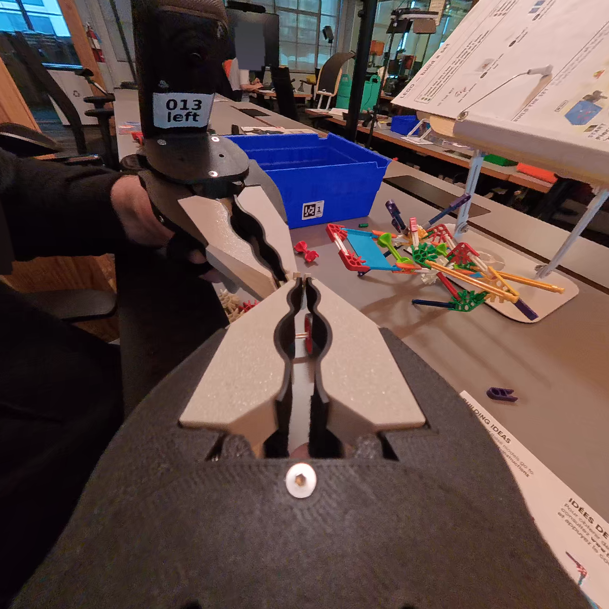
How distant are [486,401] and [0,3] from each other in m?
6.965

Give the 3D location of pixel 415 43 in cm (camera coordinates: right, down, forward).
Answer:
(216.3, -508.2, 497.1)

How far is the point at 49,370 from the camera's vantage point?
0.220 metres

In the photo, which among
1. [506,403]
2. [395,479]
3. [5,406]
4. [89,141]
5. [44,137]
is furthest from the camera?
[89,141]

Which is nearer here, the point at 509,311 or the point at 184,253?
the point at 184,253

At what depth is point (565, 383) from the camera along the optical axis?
0.255m

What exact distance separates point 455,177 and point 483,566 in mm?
2192

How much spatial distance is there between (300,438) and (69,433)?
7.18 inches

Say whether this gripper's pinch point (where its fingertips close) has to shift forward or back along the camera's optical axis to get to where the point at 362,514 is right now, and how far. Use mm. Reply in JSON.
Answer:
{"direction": "back", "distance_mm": 107}

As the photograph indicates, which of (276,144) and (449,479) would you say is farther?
(276,144)

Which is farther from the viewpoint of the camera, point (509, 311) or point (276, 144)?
point (276, 144)

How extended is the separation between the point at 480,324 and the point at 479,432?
0.979 feet

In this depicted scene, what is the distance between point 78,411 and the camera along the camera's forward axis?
0.711 ft

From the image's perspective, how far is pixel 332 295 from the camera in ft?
0.376

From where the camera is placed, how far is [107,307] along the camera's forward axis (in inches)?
20.66

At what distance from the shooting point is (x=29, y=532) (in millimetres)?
161

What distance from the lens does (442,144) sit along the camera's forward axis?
76.10 inches

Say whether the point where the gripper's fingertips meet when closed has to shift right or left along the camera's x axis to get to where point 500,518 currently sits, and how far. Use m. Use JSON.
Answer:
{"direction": "right", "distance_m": 0.036}

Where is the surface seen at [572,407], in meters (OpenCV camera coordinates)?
(0.248, 0.096, 0.237)

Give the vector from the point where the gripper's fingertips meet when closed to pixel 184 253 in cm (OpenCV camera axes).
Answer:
(-9.6, -2.6, 5.2)

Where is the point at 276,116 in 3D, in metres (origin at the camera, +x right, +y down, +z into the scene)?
(-0.145, -0.957, 1.301)

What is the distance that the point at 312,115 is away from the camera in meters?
2.587

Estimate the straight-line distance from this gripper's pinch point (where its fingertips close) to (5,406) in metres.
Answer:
0.226

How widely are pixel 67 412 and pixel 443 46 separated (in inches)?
26.69

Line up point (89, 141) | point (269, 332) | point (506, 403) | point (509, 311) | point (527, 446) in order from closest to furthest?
point (269, 332), point (527, 446), point (506, 403), point (509, 311), point (89, 141)

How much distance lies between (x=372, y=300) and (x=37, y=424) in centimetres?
33.0

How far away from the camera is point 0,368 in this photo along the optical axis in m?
0.188
